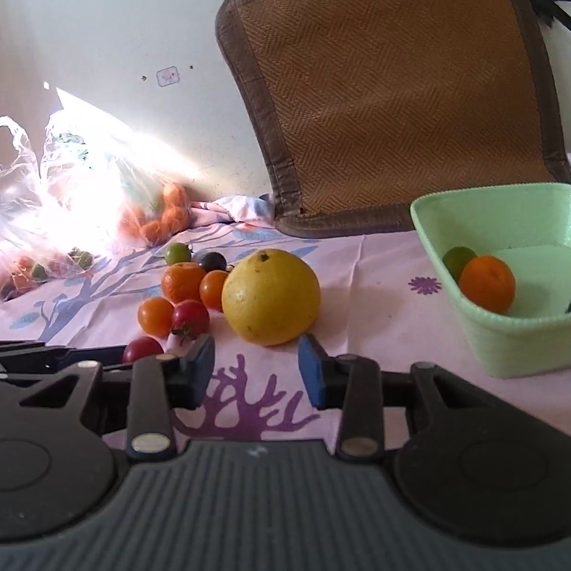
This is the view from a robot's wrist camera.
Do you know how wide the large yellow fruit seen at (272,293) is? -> roughly 2.4 in
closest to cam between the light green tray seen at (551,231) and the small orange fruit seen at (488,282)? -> the small orange fruit
